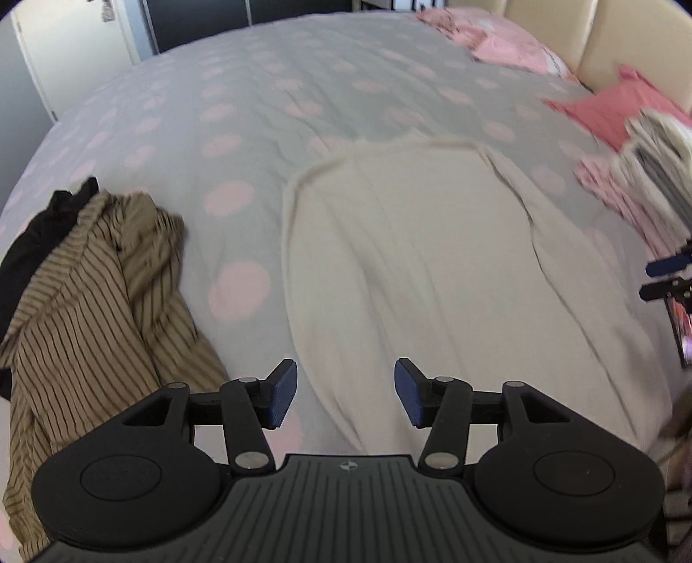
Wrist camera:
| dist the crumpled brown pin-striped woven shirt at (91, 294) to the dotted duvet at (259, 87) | 58.3 cm |
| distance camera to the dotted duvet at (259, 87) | 61.6 cm |
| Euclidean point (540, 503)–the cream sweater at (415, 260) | 32.0 cm |
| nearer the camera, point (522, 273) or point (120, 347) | Point (120, 347) |
